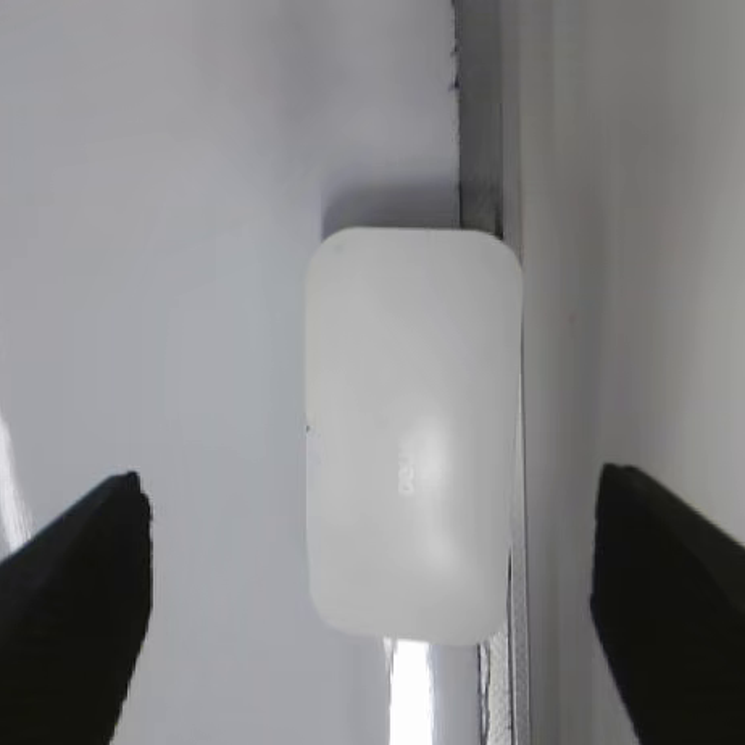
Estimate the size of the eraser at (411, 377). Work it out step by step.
Actual size ≈ 13.2 cm
Opposite edges: (406, 638), (415, 228)
Size in pixels = √((415 − 406)² + (638 − 228)²) = 410 px
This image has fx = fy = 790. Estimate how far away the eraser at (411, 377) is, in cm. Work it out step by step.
Depth = focal length × actual size ÷ size in pixels = 790 × 13.2 ÷ 410 = 25.4 cm
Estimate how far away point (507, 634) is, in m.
0.28
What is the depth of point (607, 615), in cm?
11.5
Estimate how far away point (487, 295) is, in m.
0.23
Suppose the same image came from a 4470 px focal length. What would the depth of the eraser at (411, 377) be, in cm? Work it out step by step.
Depth = focal length × actual size ÷ size in pixels = 4470 × 13.2 ÷ 410 = 143.9 cm
